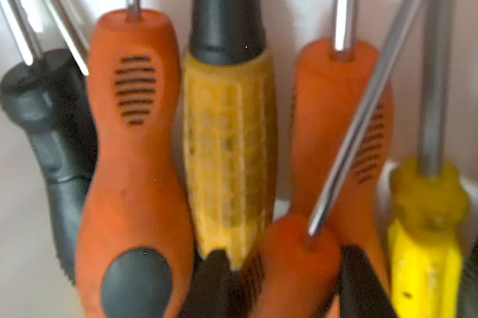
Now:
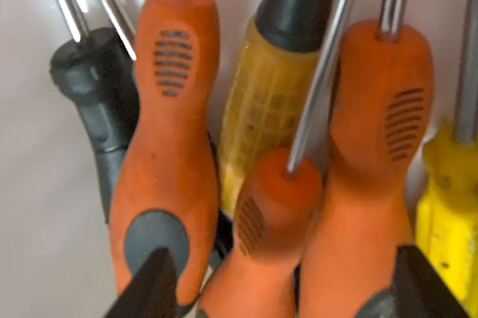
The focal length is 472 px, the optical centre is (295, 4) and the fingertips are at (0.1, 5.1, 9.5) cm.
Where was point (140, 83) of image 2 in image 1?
[98, 109]
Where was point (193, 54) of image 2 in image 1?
[157, 79]
